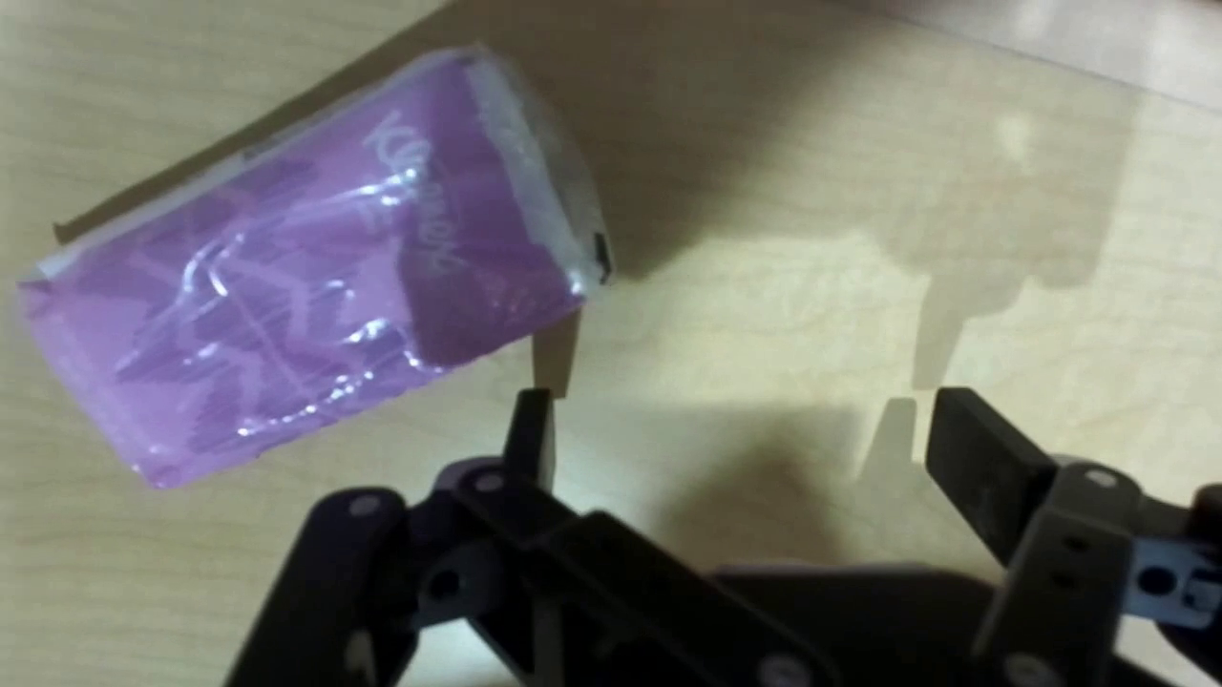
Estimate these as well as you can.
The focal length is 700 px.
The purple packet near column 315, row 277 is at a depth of 14.1 centimeters.
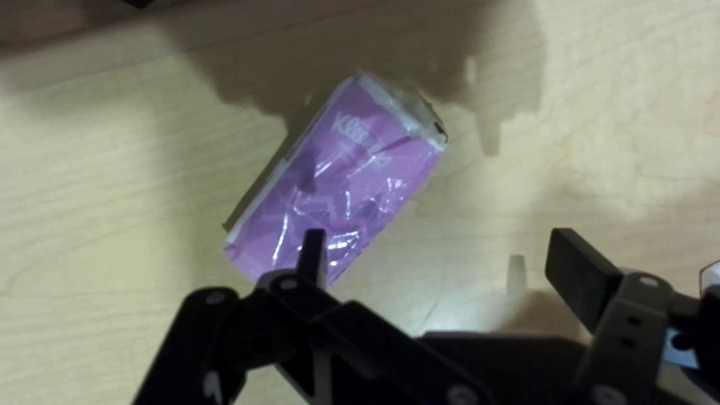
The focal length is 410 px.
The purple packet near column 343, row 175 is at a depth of 19.1 centimeters.
